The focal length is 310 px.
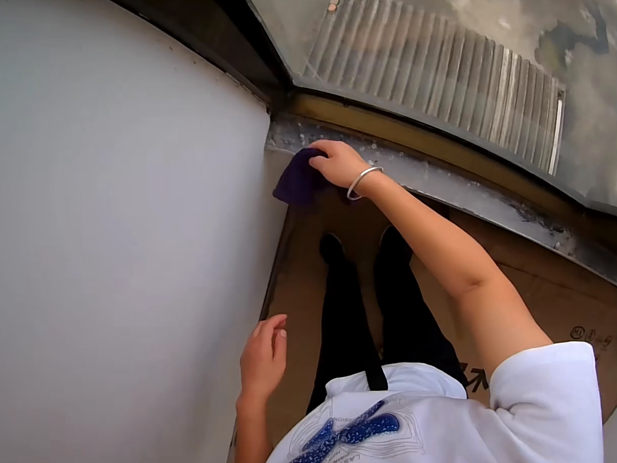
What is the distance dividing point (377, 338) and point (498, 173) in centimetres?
55.2

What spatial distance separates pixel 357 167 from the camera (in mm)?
432

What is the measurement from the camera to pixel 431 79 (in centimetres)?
409.2

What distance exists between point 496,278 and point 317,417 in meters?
0.295

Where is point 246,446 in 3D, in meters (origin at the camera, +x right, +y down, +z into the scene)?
(-0.090, 0.308, 0.365)

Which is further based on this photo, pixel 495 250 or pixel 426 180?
pixel 495 250

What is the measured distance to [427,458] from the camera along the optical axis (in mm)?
183

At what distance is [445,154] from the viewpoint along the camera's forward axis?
54.9cm

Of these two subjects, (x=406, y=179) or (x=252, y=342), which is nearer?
(x=252, y=342)

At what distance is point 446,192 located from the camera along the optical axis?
570 millimetres

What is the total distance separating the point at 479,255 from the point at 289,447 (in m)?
0.335

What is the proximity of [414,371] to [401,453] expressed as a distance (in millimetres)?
304

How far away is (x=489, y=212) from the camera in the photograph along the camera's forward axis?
56.8 centimetres

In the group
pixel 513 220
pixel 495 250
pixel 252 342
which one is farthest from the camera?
pixel 495 250

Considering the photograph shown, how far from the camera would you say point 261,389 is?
410mm

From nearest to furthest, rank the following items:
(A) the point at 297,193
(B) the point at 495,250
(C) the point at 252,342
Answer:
(C) the point at 252,342
(A) the point at 297,193
(B) the point at 495,250

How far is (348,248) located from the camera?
131.3 centimetres

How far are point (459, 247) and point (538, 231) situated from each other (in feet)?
1.311

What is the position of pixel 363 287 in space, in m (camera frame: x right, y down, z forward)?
(0.217, 0.219, 1.197)

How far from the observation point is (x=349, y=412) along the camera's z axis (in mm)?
379

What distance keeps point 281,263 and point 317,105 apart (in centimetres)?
90.1

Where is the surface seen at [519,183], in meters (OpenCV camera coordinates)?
(0.433, -0.109, 0.533)

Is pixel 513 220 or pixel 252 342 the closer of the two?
pixel 252 342
